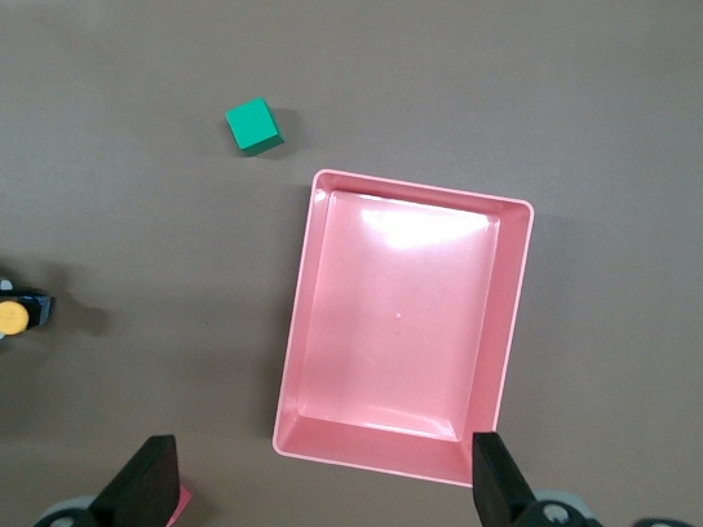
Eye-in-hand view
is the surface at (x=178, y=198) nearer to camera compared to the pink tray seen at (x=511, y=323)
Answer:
No.
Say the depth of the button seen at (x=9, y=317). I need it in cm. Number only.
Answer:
59.3
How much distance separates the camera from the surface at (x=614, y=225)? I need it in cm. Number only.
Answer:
62.4
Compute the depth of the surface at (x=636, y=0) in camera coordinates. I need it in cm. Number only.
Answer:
60.9
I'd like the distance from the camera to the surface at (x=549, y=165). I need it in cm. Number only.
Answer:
62.4
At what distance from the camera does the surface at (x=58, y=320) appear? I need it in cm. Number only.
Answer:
66.6
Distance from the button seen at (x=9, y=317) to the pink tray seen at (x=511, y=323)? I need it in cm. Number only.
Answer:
58.1
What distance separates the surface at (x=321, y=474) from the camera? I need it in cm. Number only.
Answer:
65.9
